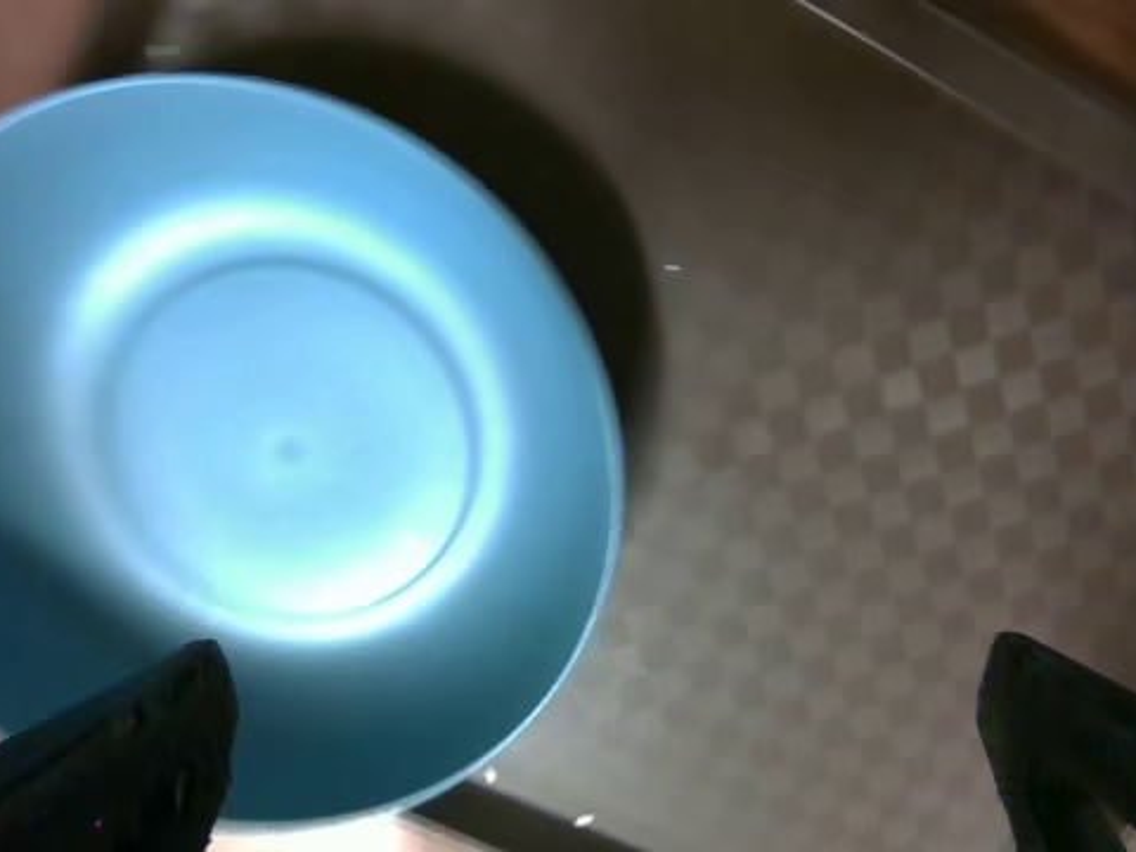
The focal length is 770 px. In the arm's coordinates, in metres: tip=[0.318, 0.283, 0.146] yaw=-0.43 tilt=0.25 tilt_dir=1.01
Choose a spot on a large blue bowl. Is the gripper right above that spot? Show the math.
Large blue bowl: pixel (230, 417)
Spot straight below the gripper: (576, 468)
Gap right in the picture: about -0.108 m
Gap up in the picture: about 0.009 m
Picture right, in the arm's axes = (cos(yaw), sin(yaw)) = (cos(-0.43), sin(-0.43)) = (0.909, -0.417)
Picture up, in the arm's axes = (-sin(yaw), cos(yaw)) = (0.417, 0.909)
Move = gap right * picture right + gap up * picture up = -0.108 * (0.909, -0.417) + 0.009 * (0.417, 0.909) = (-0.094, 0.053) m
Target = tip + move = (0.318, 0.283) + (-0.094, 0.053) = (0.224, 0.336) m
Distance to move = sqrt((-0.094)^2 + 0.053^2) = 0.108 m
Lined up (within 0.02 m)? 0.108 >= 0.02, so no
